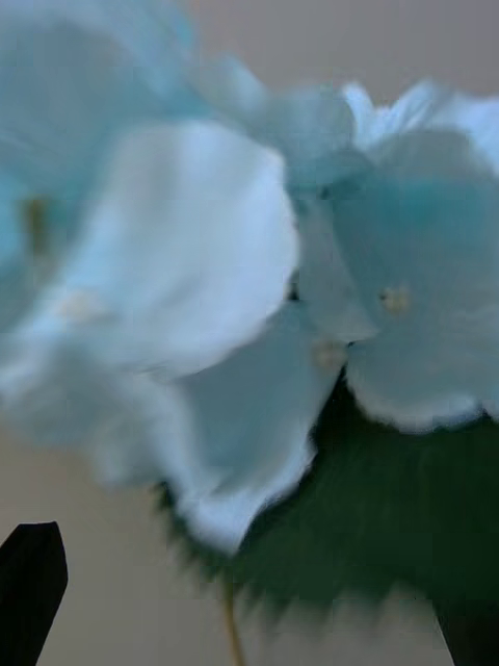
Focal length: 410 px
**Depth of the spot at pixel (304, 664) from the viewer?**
around 173 mm

